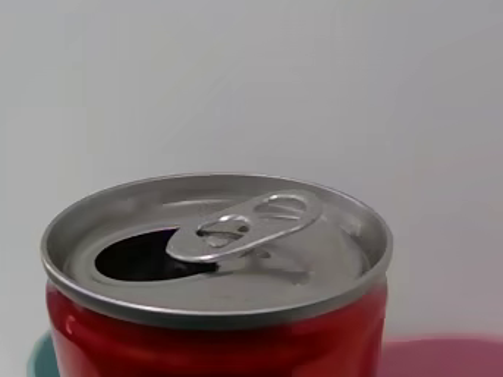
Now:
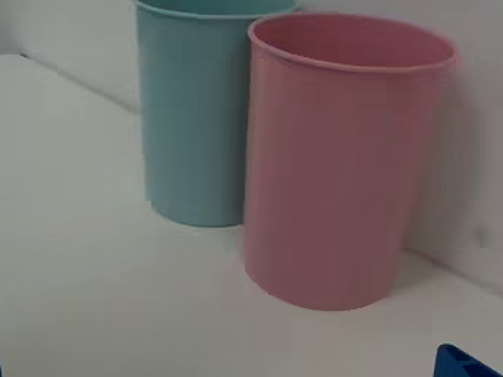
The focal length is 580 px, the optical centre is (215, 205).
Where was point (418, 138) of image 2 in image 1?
out of view
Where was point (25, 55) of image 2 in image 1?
out of view
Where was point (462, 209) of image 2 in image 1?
out of view
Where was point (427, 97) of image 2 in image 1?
out of view
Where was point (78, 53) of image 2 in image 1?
out of view
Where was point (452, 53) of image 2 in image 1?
out of view
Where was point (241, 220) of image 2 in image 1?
out of view
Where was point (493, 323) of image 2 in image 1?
out of view
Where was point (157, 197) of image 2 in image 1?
out of view
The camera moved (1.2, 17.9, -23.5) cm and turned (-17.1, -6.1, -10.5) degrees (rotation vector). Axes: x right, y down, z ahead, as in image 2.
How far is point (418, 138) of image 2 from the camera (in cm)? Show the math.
Match in image 1: out of view, so can't triangulate
Depth by eye ≈ 43.3 cm
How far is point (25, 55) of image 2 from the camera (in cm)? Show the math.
Match in image 1: out of view, so can't triangulate
Depth by eye ≈ 106.7 cm
